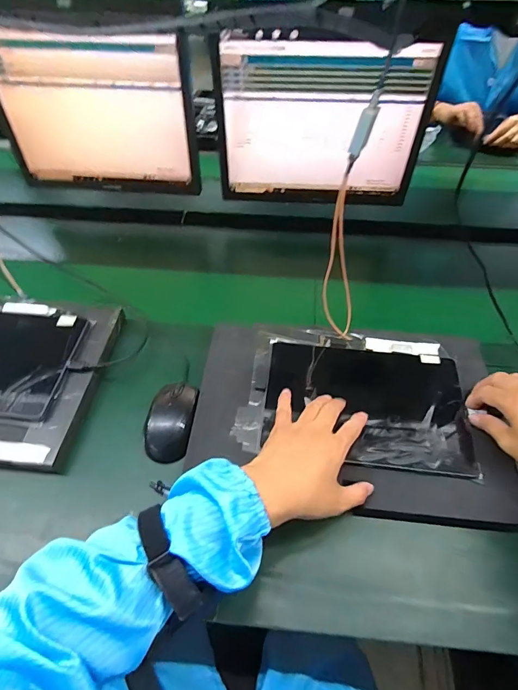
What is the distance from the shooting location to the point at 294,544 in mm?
435

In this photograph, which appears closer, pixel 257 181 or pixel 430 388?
pixel 430 388

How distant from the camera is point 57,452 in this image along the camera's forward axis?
0.471 m

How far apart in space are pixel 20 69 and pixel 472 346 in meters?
0.849

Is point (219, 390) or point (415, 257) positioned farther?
point (415, 257)

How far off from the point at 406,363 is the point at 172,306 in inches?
19.05

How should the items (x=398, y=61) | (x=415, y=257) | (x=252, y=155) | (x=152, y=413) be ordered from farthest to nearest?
(x=415, y=257) > (x=252, y=155) > (x=398, y=61) > (x=152, y=413)

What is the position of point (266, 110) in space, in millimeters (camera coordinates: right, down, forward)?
(13, -405, 675)

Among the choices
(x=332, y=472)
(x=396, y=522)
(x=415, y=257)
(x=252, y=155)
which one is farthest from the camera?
(x=415, y=257)

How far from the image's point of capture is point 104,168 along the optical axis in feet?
2.578

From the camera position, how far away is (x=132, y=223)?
0.923 meters

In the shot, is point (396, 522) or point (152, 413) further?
point (152, 413)

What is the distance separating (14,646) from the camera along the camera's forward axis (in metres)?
0.254

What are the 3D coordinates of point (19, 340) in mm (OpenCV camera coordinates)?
(-355, -7, 580)

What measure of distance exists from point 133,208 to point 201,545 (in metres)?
0.755

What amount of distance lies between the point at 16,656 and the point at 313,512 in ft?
0.782

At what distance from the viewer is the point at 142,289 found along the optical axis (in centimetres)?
76.7

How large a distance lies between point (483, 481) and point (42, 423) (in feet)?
1.742

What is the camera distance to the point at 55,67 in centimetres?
66.1

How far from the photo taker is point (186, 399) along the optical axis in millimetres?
523

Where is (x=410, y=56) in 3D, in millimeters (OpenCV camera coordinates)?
(221, -422, 571)

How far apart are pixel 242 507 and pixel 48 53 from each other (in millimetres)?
772

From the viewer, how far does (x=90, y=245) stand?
940 mm
